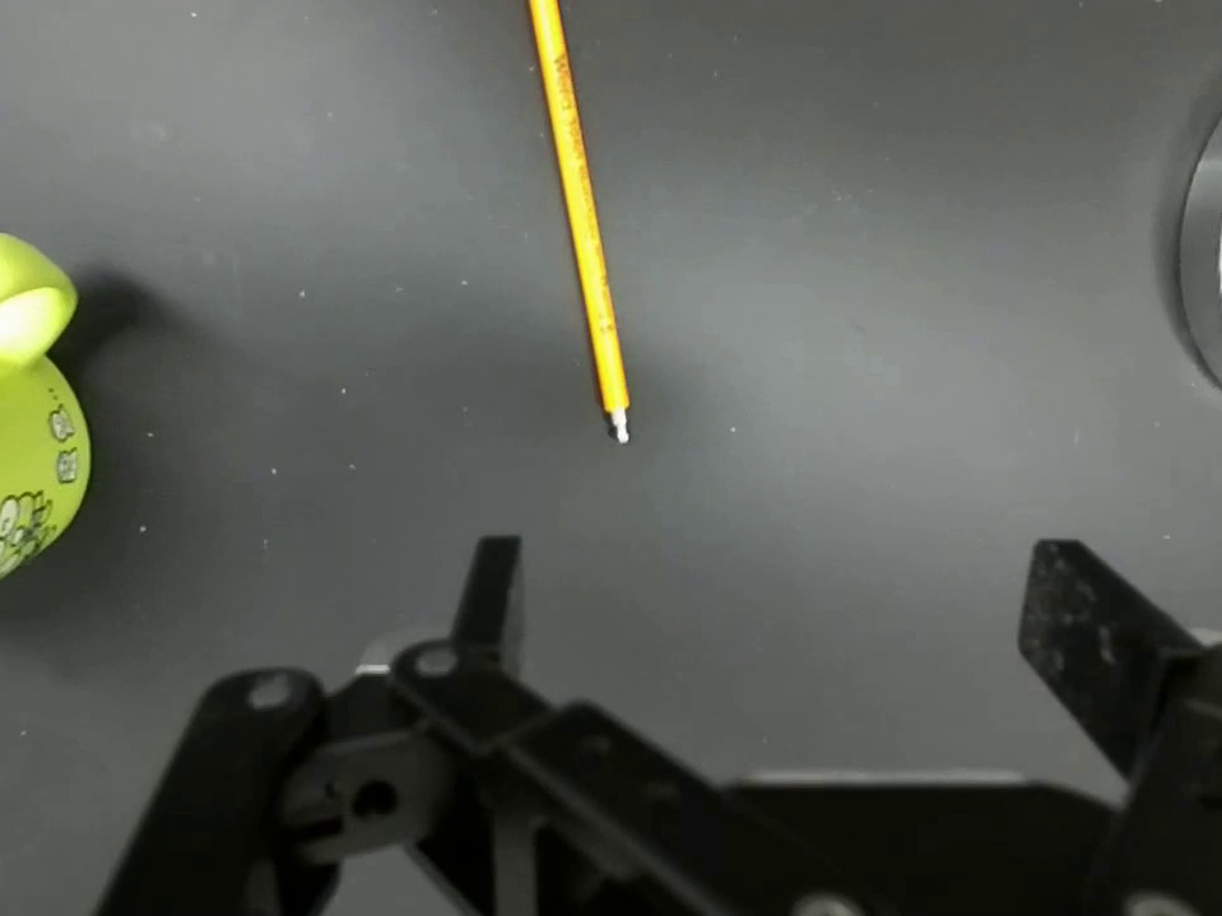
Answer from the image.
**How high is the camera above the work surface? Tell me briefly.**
It's 29.8 centimeters up.

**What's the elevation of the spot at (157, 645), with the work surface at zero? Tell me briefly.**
It's 0.0 centimeters up.

